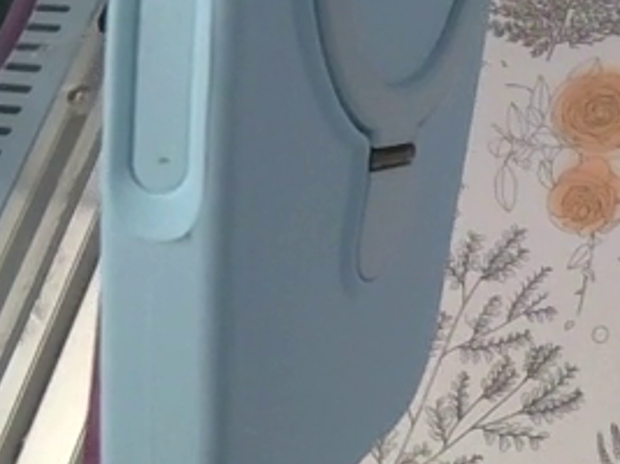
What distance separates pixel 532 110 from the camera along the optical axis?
397 millimetres

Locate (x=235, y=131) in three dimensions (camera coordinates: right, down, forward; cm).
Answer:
(-0.6, -0.9, 8.8)

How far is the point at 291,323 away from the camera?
0.10 meters

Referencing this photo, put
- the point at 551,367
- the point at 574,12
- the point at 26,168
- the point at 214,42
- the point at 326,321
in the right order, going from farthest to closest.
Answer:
the point at 26,168, the point at 574,12, the point at 551,367, the point at 326,321, the point at 214,42

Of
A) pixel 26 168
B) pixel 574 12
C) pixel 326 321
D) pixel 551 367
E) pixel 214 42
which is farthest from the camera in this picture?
pixel 26 168

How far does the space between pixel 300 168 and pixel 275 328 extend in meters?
0.02

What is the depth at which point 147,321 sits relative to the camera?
9.1 centimetres

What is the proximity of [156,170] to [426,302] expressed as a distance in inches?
2.51

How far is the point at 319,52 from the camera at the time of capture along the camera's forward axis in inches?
3.80

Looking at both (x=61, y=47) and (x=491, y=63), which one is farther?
(x=61, y=47)

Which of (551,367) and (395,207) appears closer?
(395,207)

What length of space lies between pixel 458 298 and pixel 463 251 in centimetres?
1.9

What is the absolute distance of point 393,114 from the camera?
116 millimetres

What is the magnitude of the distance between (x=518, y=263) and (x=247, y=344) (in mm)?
285

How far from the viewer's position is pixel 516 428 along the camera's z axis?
0.34m

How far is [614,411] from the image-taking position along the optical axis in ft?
1.09

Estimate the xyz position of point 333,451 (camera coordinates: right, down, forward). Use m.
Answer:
(0.003, 0.026, 0.120)

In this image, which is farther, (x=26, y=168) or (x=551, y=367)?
(x=26, y=168)

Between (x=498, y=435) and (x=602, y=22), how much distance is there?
0.18 meters

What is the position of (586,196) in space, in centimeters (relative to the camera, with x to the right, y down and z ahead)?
(10.6, -1.4, 37.2)

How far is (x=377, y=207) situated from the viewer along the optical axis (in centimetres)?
11.9

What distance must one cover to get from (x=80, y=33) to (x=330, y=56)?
398 millimetres

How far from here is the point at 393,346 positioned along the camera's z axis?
0.442 ft
